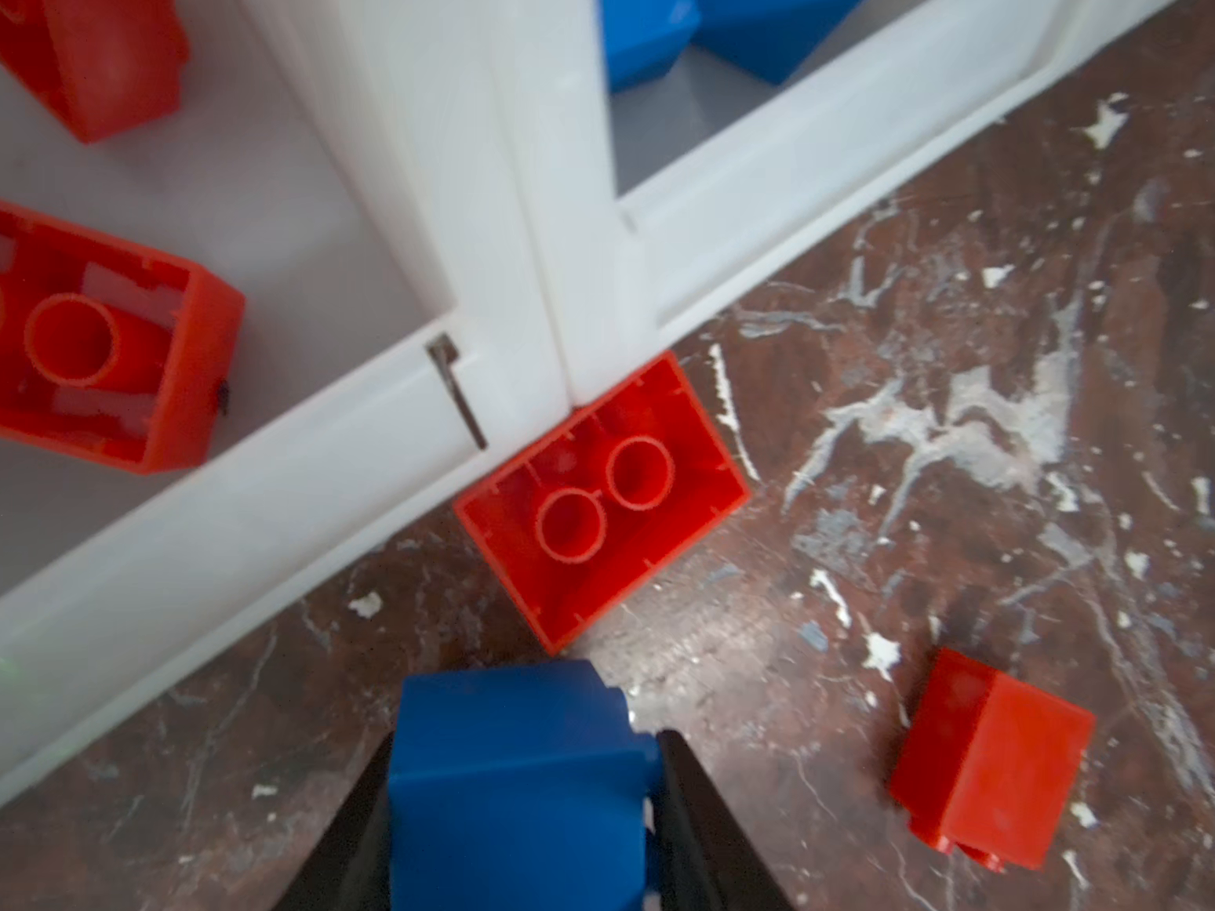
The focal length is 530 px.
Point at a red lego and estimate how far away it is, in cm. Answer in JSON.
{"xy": [626, 484], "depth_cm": 10.7}
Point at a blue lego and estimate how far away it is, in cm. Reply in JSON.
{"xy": [521, 771], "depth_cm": 7.8}
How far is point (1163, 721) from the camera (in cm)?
15.2
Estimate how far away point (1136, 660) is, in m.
0.149
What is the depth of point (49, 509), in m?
0.100
